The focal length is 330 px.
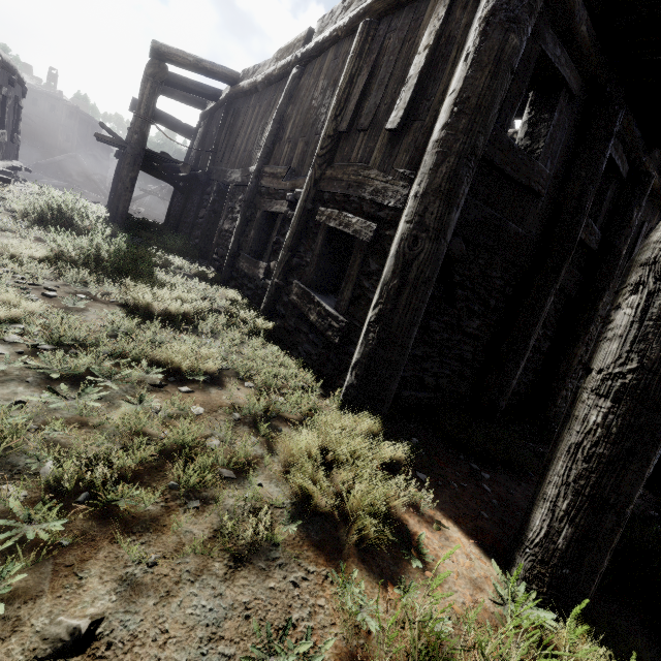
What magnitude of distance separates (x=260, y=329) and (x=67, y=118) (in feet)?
188

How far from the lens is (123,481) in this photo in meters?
1.82

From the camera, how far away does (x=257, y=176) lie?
6910mm

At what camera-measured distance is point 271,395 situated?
3170mm

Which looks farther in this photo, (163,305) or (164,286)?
(164,286)

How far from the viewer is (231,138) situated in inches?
375

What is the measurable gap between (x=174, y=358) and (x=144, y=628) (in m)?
2.21

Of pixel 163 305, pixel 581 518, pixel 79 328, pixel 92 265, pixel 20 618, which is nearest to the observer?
pixel 20 618

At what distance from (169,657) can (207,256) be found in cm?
980

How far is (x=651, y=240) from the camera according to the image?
1870mm

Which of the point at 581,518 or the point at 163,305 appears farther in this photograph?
the point at 163,305

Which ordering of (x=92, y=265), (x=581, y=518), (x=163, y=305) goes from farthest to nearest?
(x=92, y=265) → (x=163, y=305) → (x=581, y=518)

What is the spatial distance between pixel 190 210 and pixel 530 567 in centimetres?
1340

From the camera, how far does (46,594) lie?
4.10 feet

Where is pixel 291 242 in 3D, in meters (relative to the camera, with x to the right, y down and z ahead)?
(-0.61, -1.39, 5.20)

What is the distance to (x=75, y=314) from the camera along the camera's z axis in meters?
3.55

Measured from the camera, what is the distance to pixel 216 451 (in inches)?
85.6

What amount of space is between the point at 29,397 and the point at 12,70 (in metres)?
13.4

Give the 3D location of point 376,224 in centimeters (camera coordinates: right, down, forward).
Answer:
(52, -120, 373)

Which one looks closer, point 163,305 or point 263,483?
point 263,483

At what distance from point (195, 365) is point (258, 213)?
4.33m

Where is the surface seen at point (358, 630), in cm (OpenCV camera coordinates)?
(13, 138, 152)

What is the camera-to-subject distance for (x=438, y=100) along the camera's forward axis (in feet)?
11.4
